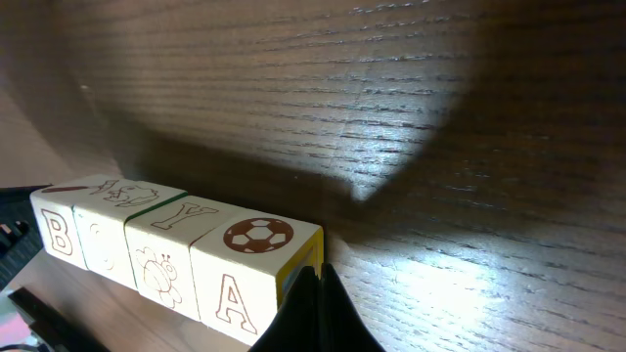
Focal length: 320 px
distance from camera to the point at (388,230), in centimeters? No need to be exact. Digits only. 9
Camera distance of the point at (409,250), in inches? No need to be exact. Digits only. 4
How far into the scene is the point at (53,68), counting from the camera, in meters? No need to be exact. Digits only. 0.15
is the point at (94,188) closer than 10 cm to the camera No.
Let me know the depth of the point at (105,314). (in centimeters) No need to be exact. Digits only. 31
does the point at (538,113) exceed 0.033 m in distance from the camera Yes.
